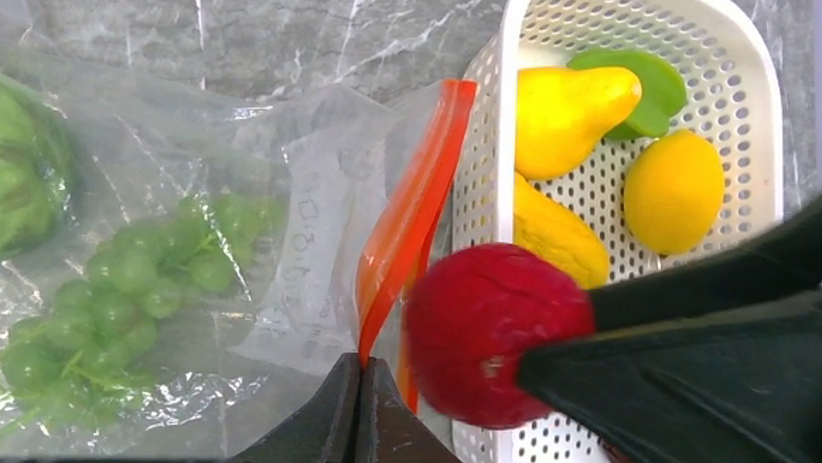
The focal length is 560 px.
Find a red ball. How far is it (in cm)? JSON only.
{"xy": [490, 303], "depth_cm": 17.1}
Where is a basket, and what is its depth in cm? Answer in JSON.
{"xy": [570, 6], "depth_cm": 33.5}
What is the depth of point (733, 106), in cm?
38.5
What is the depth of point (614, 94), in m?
0.310
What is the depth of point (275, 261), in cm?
31.2
